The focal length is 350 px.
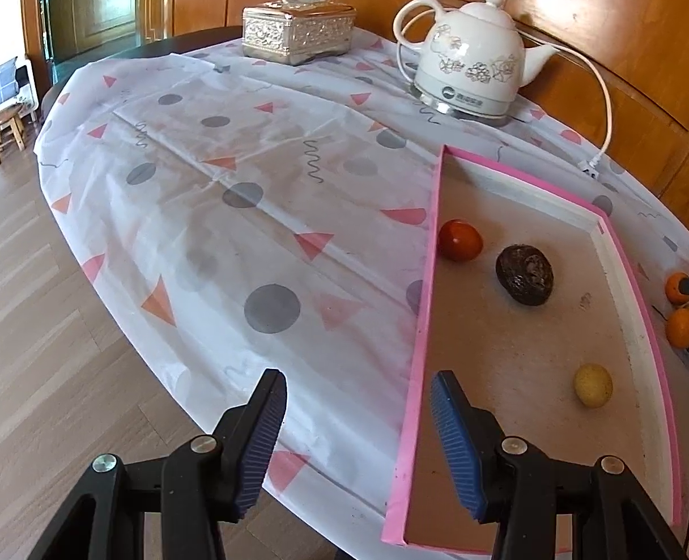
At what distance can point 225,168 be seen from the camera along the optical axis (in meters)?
0.268

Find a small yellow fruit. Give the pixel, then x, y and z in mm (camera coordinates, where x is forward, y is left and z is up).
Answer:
(594, 385), at (160, -147, -62)

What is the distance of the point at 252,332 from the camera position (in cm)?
18.2

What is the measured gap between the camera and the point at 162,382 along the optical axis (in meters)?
0.185

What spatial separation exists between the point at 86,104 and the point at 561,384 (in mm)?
582

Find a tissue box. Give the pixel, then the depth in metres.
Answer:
(298, 31), 0.432 metres

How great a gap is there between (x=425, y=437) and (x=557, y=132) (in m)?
0.522

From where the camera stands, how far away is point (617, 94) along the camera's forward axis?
1.181 ft

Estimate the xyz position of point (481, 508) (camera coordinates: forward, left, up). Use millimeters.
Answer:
(60, -30, -50)

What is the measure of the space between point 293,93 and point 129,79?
0.280 meters

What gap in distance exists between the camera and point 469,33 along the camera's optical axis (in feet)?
1.128

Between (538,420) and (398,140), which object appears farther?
(398,140)

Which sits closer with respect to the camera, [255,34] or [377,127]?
[377,127]

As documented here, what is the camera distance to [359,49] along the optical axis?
559mm

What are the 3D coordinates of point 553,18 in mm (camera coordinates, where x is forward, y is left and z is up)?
(357, -324, 417)

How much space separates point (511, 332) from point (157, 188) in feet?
0.912

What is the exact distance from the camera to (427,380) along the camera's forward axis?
0.173 m

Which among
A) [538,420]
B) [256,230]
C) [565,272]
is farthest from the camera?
[565,272]

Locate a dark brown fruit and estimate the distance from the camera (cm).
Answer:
(524, 275), 20.4 cm

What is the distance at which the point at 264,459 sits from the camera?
0.275ft

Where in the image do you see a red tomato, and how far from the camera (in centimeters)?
[460,241], 21.9 centimeters

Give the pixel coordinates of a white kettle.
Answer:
[473, 55]
